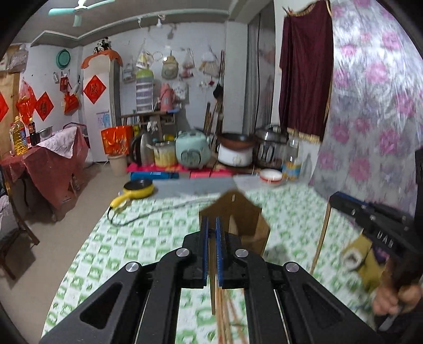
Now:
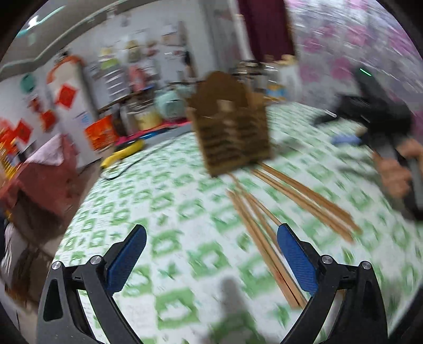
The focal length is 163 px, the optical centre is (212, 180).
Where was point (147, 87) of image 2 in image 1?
[173, 110]
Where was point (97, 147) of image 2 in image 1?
[109, 152]
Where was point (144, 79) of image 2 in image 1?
[172, 100]
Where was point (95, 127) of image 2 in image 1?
[112, 133]
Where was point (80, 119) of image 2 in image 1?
[100, 117]
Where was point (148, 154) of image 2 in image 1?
[156, 211]
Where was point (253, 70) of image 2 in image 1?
[277, 137]
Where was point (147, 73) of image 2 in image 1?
[177, 95]
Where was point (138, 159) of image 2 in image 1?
[146, 211]
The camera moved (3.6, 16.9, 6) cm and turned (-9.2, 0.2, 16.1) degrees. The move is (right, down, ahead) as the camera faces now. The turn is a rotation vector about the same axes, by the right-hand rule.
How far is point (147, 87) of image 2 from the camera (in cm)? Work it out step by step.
Same point in image 1: (173, 110)
Lens distortion: too large to triangulate
Depth ≈ 172.9 cm
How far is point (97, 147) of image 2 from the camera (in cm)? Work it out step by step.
Same point in image 1: (109, 152)
Lens distortion: too large to triangulate
Depth ≈ 164.1 cm
